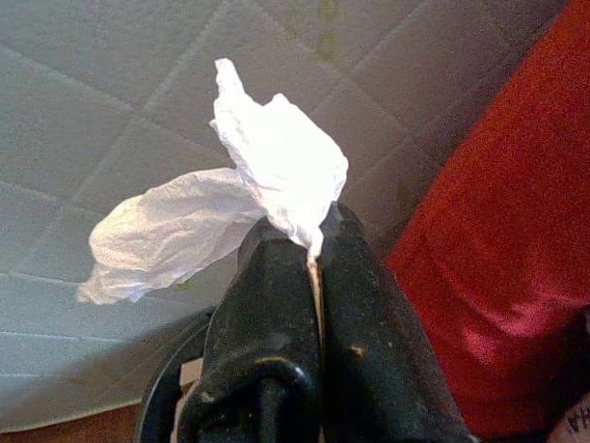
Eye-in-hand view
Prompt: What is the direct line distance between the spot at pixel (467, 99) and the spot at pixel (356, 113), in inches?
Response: ~3.9 inches.

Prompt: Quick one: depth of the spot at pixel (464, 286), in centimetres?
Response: ~32.7 centimetres.

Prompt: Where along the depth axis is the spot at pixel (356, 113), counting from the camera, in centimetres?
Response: ~30.8 centimetres.

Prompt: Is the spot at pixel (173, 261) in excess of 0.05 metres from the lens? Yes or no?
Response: Yes.

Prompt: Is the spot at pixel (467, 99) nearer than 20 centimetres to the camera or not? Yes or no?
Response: No.

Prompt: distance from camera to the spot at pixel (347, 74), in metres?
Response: ~0.278 metres.

